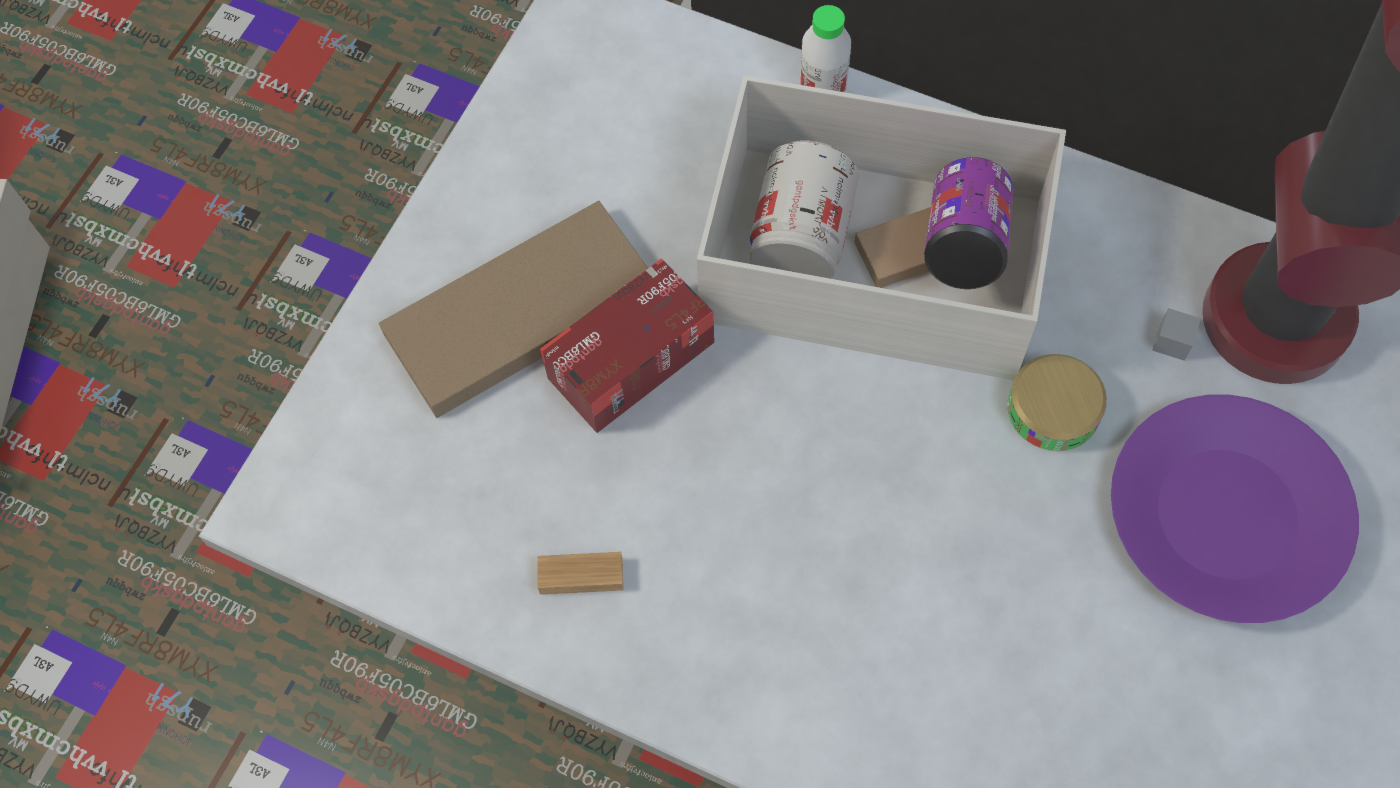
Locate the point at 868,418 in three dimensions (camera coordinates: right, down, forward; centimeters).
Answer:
(15.5, 2.3, 149.0)

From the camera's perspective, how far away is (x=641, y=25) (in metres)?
1.682

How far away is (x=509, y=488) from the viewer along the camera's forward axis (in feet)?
4.819

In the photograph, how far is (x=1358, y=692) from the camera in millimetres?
1374

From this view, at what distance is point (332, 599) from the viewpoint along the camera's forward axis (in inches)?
56.51

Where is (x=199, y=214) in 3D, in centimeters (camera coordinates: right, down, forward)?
(-79.8, -28.6, 258.4)

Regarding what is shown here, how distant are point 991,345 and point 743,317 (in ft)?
0.753

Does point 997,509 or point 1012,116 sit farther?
point 1012,116

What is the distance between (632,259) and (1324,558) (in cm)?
67.6

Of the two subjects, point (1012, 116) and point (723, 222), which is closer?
point (723, 222)

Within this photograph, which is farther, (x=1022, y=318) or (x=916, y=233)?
(x=916, y=233)

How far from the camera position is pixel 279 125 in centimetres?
265.2

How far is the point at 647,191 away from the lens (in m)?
1.597

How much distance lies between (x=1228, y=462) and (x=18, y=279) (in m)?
1.812

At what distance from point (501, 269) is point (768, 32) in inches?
33.28

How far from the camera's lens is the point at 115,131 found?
8.709 feet

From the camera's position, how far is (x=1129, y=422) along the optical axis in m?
1.483

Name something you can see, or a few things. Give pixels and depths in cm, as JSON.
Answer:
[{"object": "bottle", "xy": [826, 51], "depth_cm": 154.6}, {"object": "box", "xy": [510, 308], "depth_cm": 151.6}]
